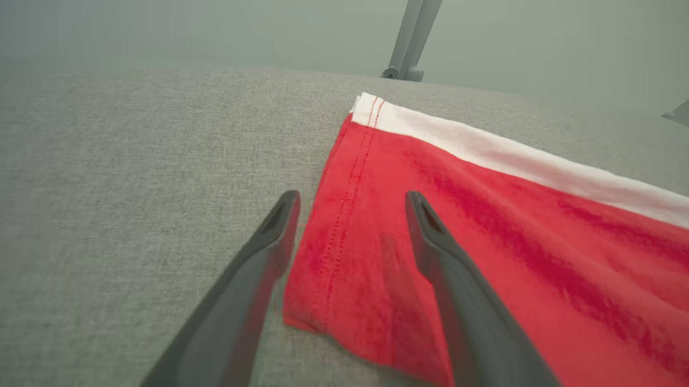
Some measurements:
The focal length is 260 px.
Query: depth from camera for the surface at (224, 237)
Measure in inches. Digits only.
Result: 4.5
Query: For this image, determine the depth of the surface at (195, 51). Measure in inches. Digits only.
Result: 17.4
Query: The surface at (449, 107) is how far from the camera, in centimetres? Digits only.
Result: 22.4
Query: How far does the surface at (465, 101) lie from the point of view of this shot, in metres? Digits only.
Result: 0.237
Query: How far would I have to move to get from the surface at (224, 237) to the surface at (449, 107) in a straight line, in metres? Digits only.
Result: 0.201
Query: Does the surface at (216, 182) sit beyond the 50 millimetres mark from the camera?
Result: yes
